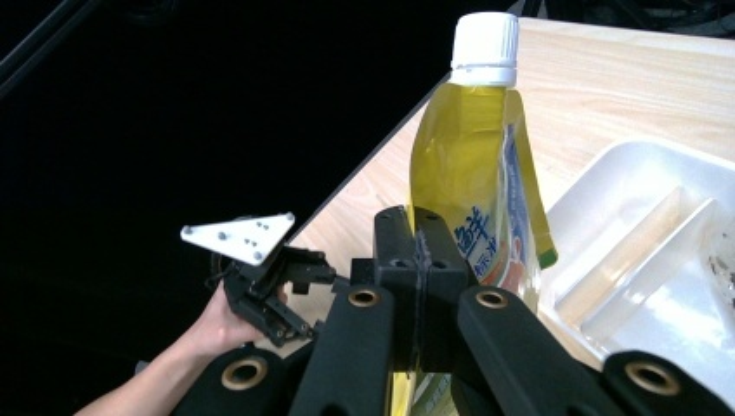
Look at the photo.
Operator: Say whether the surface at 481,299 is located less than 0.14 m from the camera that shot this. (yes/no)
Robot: yes
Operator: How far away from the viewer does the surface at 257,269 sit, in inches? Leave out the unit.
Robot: 14
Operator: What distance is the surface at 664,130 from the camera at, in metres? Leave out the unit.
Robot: 0.36
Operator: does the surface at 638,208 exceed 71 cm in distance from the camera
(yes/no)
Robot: no
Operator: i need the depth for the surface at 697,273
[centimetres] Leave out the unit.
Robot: 28
